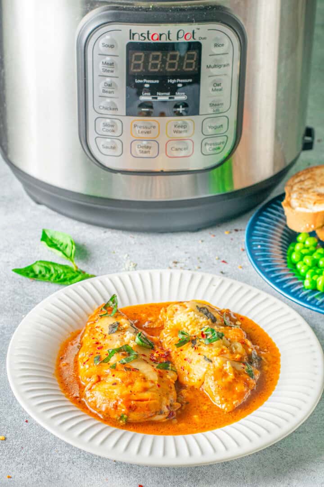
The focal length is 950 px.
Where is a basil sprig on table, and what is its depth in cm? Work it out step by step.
Location: (54, 267)
Edge pixels: (24, 276), (74, 251)
Size in pixels = √((74 − 24)² + (276 − 251)²) = 56 px
Physical size ≈ 5.7 cm
Depth = focal length × physical size ÷ size in pixels = 950 × 5.7 ÷ 56 = 96.7 cm
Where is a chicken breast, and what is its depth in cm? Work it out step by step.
Location: (124, 370)
Edge pixels: (90, 317), (157, 420)
Size in pixels = √((157 − 90)² + (420 − 317)²) = 123 px
Physical size ≈ 10.1 cm
Depth = focal length × physical size ÷ size in pixels = 950 × 10.1 ÷ 123 = 78.0 cm
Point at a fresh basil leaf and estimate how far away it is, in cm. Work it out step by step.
Location: (53, 272)
Edge pixels: (12, 269), (93, 276)
Size in pixels = √((93 − 12)² + (276 − 269)²) = 81 px
Physical size ≈ 8.3 cm
Depth = focal length × physical size ÷ size in pixels = 950 × 8.3 ÷ 81 = 97.3 cm
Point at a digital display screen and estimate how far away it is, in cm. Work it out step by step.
Location: (164, 62)
Edge pixels: (129, 62), (200, 61)
Size in pixels = √((200 − 129)² + (62 − 61)²) = 71 px
Physical size ≈ 6.7 cm
Depth = focal length × physical size ÷ size in pixels = 950 × 6.7 ÷ 71 = 89.6 cm
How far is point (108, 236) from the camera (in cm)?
104.4
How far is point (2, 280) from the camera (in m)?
0.97
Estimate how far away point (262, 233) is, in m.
1.03
